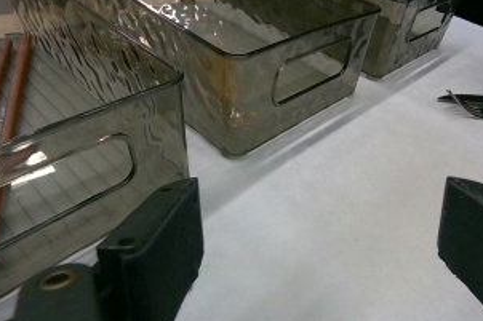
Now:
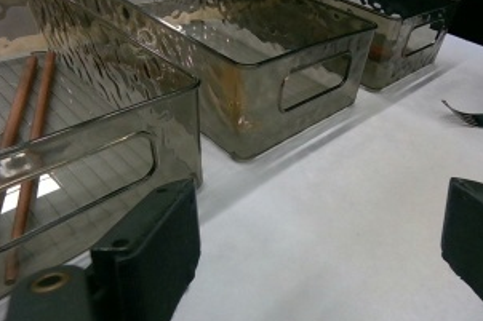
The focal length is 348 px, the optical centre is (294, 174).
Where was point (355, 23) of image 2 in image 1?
[357, 5]
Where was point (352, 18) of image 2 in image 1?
[353, 0]
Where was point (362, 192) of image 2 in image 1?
[361, 192]
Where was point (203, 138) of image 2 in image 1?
[191, 133]
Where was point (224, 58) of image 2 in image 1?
[211, 47]
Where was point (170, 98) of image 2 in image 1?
[152, 93]
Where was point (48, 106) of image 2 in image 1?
[23, 95]
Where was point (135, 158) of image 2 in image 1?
[117, 156]
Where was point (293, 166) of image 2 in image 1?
[288, 163]
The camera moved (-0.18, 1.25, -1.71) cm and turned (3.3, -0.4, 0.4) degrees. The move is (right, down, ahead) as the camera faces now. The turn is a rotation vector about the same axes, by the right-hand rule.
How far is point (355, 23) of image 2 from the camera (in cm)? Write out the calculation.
Same point in image 1: (357, 5)
Lens distortion: small
Corrected for the turn = (357, 5) rotated by (-3.3, 0.4, -0.4) degrees = (357, 29)
Parallax in y = 29 - 23 = 6 px, too small to triangulate
Estimated depth ≈ 30.5 cm
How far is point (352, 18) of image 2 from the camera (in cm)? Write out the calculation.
Same point in image 1: (353, 0)
Lens distortion: small
Corrected for the turn = (353, 0) rotated by (-3.3, 0.4, -0.4) degrees = (353, 24)
Parallax in y = 24 - 18 = 6 px, too small to triangulate
Estimated depth ≈ 30.5 cm
